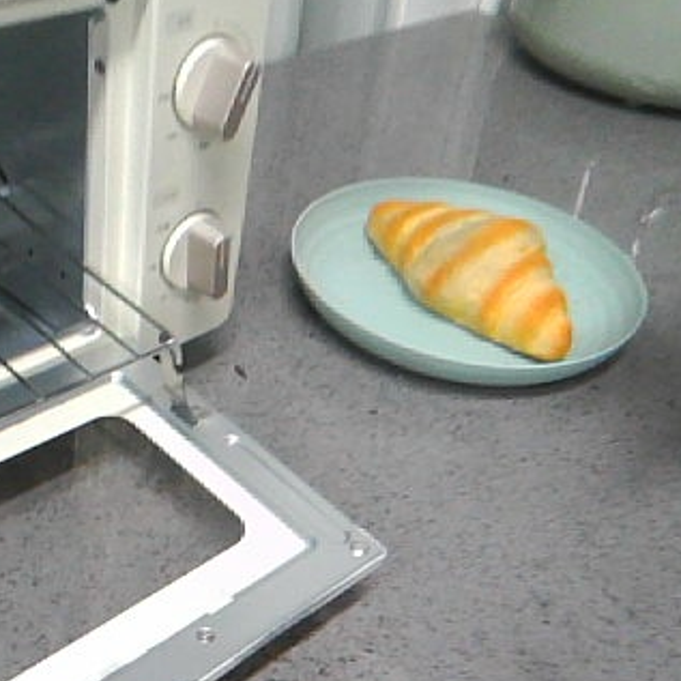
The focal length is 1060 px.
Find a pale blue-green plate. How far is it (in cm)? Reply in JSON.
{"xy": [353, 286], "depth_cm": 60.2}
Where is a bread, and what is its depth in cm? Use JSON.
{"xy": [471, 265], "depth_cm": 57.2}
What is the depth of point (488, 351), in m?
0.569
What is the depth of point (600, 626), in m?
0.431
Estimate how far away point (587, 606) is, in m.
0.439
